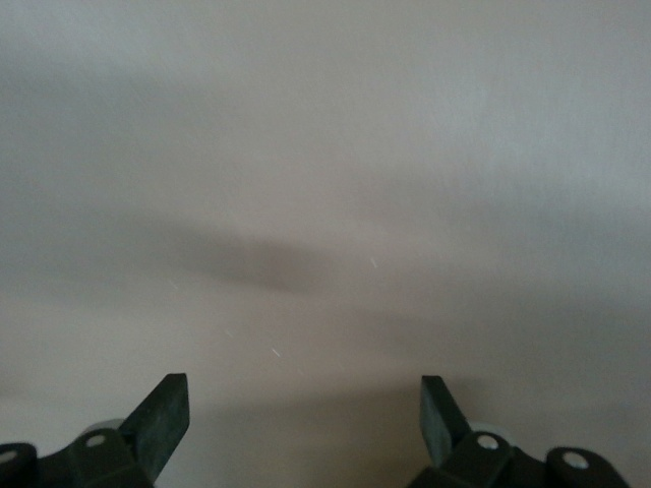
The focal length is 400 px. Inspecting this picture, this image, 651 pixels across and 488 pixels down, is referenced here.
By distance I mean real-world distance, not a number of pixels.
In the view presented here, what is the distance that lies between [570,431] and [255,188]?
31.2 centimetres

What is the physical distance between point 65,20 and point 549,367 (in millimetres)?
386

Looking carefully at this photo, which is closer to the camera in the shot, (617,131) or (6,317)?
(617,131)

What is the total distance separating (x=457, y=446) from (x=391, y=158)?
0.576 ft

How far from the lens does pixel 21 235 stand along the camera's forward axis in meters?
0.25

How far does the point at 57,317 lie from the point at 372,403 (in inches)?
9.17

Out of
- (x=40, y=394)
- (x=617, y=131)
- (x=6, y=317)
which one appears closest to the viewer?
(x=617, y=131)

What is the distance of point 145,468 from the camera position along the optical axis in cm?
11.7

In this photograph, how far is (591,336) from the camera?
28.8 centimetres

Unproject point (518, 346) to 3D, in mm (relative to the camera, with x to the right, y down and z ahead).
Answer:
(140, 72, 289)

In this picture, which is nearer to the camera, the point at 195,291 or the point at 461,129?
the point at 461,129

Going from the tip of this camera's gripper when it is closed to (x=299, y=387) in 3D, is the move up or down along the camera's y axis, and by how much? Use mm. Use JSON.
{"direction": "down", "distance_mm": 42}

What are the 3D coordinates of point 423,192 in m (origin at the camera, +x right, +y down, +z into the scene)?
(0.060, -0.035, 0.250)

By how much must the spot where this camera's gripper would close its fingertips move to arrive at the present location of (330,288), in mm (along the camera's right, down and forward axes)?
(11, -35, 104)

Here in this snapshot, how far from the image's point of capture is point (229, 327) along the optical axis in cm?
27.5

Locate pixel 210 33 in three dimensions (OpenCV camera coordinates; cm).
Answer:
(-6.6, -12.0, 21.8)

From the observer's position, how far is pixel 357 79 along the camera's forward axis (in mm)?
228

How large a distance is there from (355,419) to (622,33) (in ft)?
1.00

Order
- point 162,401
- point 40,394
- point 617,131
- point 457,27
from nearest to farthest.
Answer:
point 162,401 < point 457,27 < point 617,131 < point 40,394

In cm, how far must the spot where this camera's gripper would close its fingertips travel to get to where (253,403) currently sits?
15.0

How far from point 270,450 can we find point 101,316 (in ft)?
0.54

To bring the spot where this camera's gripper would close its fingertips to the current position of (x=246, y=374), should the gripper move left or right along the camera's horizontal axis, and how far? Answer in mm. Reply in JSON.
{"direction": "left", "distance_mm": 50}

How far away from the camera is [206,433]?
303 mm

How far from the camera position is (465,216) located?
25.6 cm

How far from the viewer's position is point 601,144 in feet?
0.80

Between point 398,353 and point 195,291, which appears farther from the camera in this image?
point 398,353

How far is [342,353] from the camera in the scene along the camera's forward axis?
11.22 inches
